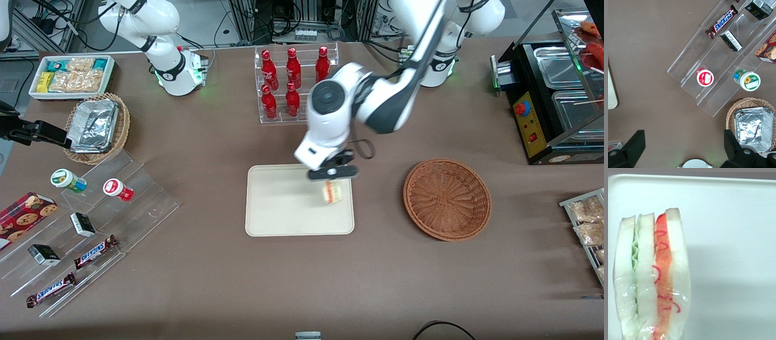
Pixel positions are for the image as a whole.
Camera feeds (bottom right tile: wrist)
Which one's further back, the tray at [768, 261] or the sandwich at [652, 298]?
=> Farther: the tray
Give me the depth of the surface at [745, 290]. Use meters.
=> The camera is 0.366 meters from the surface at [745, 290].
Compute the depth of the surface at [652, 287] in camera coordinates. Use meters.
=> Approximately 0.131 meters.
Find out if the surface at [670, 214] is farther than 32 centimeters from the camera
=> No
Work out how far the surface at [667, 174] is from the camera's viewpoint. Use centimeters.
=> It's about 34.6 centimeters away.
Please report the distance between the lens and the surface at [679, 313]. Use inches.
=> I'd estimate 5.2 inches.
